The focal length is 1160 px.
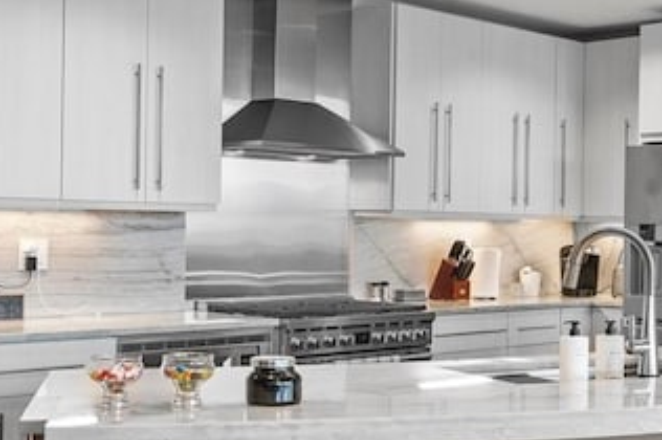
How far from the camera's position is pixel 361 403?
268cm

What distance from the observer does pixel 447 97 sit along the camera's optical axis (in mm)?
6313

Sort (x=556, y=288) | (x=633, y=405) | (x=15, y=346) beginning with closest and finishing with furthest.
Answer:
(x=633, y=405)
(x=15, y=346)
(x=556, y=288)

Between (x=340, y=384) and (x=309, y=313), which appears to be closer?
(x=340, y=384)

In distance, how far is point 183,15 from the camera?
5.14 metres

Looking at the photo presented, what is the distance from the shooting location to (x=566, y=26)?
7.12 meters

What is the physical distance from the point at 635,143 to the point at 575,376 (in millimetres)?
4058

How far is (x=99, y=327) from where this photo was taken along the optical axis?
461 cm

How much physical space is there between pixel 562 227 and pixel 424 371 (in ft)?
14.4

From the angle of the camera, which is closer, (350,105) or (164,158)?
(164,158)

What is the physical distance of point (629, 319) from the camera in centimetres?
333

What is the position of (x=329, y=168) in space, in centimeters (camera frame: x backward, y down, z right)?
(-614, -27, 0)

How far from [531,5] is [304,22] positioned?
1458mm

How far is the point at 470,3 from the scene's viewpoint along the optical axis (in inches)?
252

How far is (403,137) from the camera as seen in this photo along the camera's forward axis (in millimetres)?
6113

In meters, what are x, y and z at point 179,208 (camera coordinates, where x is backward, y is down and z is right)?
(-5.19, -0.05, -0.66)

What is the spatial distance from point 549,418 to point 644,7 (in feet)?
14.3

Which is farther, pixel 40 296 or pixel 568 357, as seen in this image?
pixel 40 296

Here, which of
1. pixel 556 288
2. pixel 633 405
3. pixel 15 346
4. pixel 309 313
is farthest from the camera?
pixel 556 288

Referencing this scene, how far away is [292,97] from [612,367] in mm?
2929

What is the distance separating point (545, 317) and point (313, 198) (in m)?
1.53

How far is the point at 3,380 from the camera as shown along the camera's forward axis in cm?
432

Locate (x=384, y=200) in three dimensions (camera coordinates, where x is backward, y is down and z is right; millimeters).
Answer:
(-6096, -105, 283)
